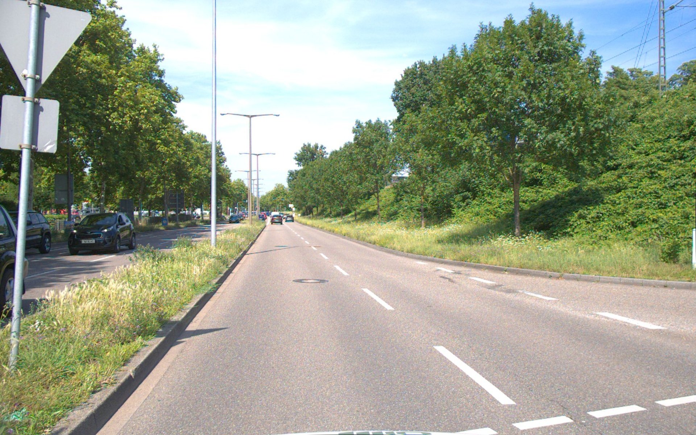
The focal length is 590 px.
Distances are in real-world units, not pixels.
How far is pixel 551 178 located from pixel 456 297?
2222 cm

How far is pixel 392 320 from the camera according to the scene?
324 inches

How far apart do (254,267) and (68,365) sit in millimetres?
12107

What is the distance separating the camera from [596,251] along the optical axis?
58.2 ft

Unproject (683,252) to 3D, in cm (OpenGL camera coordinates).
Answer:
(899, -101, -1598)

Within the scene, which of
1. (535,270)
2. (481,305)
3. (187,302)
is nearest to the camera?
(187,302)

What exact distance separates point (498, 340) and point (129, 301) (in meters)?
4.55

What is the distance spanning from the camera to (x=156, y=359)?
19.4 feet

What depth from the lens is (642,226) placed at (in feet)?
61.5

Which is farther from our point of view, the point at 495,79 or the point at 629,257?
the point at 495,79

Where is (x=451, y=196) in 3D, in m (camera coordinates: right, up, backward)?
(6.78, 1.16, -40.66)

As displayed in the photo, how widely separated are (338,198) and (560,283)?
65.7m

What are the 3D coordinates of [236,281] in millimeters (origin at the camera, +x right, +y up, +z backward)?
(-2602, -1434, -13001)

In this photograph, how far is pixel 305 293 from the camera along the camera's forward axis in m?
11.2

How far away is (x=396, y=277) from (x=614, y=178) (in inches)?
571

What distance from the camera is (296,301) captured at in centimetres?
996

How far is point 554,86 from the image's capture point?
19596mm

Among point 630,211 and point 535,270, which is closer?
point 535,270

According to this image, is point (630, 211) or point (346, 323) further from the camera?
point (630, 211)

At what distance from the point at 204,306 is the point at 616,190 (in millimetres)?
19550

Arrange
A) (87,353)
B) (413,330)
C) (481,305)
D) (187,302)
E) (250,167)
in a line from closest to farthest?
1. (87,353)
2. (413,330)
3. (187,302)
4. (481,305)
5. (250,167)

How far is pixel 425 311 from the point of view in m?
9.08

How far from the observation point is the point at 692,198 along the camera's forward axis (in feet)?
65.0
